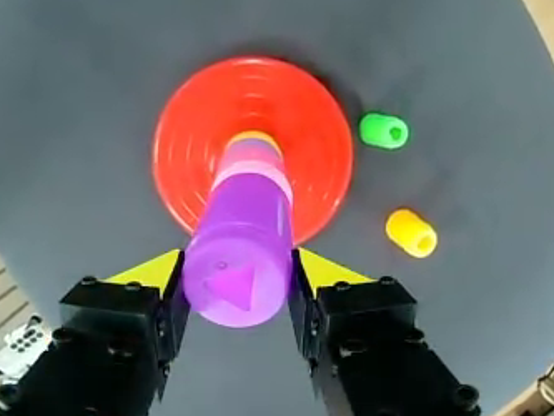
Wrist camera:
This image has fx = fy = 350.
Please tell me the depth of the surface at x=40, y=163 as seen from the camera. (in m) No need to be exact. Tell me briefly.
It's roughly 0.30 m from the lens.

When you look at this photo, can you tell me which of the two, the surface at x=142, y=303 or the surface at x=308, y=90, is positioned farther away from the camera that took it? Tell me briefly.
The surface at x=308, y=90, I'd say.

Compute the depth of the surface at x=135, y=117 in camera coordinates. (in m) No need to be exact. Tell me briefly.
I'd estimate 0.29 m.

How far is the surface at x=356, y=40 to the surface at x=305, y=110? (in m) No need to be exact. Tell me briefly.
Estimated: 0.08 m.

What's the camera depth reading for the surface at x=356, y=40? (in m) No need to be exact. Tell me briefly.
I'd estimate 0.28 m.

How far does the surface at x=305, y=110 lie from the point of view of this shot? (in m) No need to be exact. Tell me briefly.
About 0.27 m from the camera.

